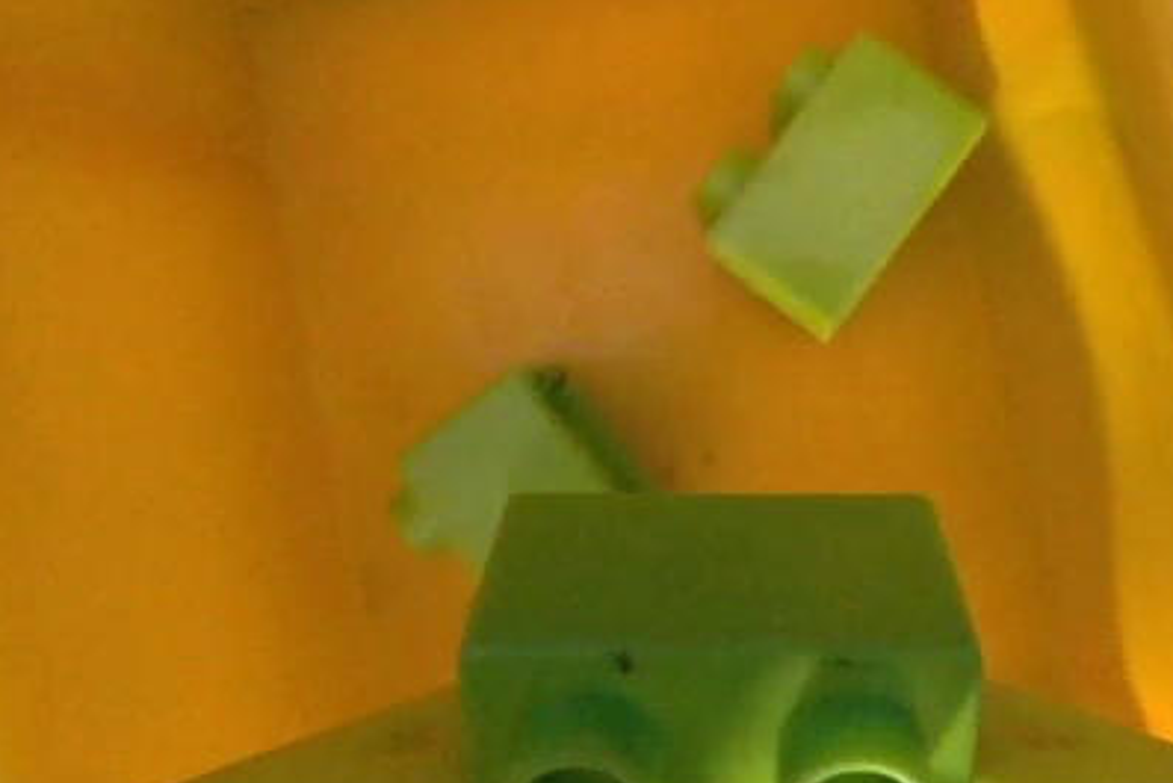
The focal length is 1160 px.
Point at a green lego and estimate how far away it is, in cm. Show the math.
Position in the image: (719, 692)
Edges: (468, 753), (973, 753)
Size in the image = 973 - 468 = 505 px
Real size: about 3.2 cm
Distance = focal length * real size / size in the image = 1160 * 3.2 / 505 = 7.4 cm
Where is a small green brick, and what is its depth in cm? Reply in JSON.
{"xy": [530, 435], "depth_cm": 13.7}
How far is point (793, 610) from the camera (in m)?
0.07
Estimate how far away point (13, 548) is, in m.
0.10
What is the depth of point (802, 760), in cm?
6.9
